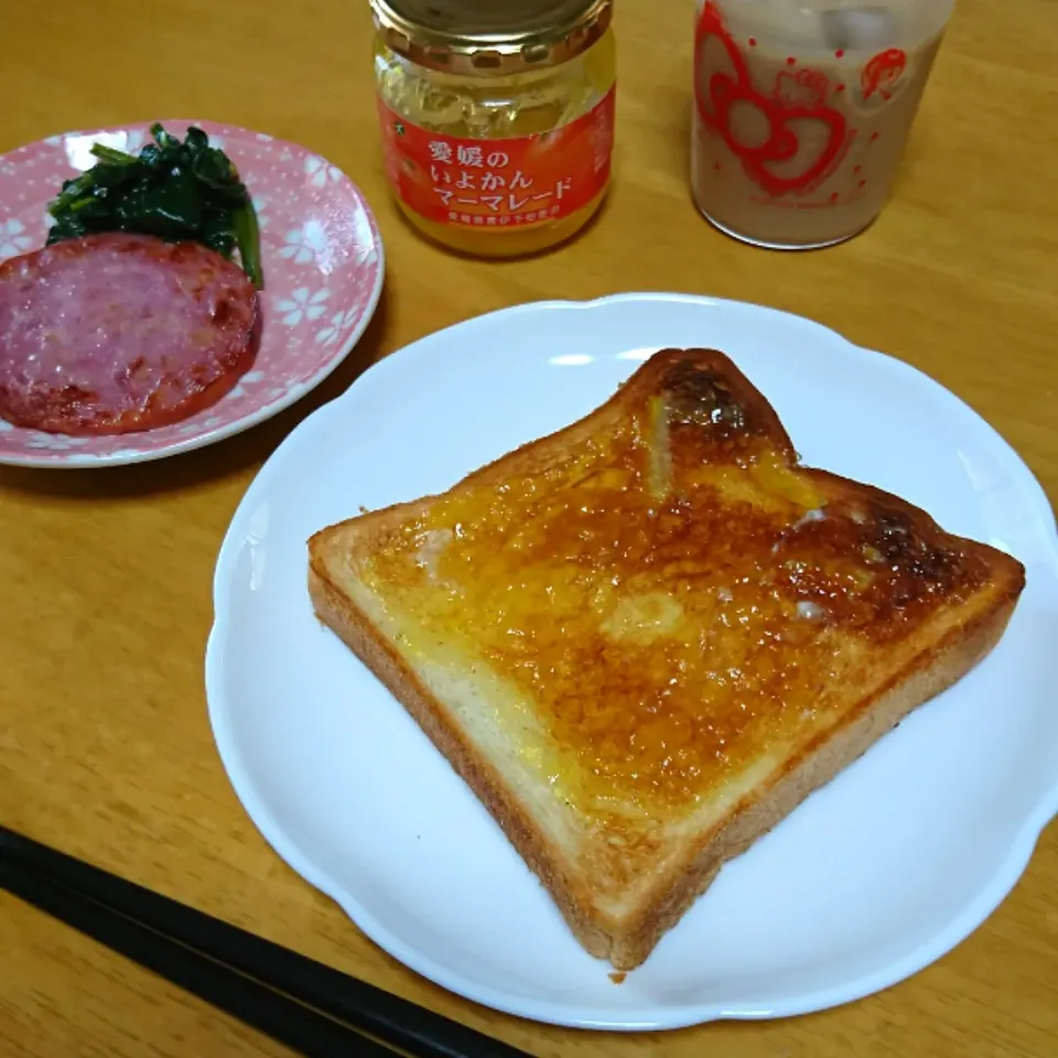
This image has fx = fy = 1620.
Between the toasted bread slice and the cooked spinach, the one lying at greater depth is the cooked spinach.
In the real scene, the surface at <183, 9> and the cooked spinach at pixel <164, 197> are separated by thirteen centimetres, point to point.
Measured from the camera, the closer of the surface at <255, 648> and the surface at <183, 9> is the surface at <255, 648>.
The straight-line distance between the surface at <152, 632> and the toasted bread slice at pixel <656, 636> is eleven centimetres.
The distance between the lens and the surface at <152, 632> is thirty-five centimetres.
The camera sees the surface at <161, 760> at a depth of thirty-three centimetres.
distance from the surface at <255, 648> to the surface at <161, 760> is roughly three centimetres
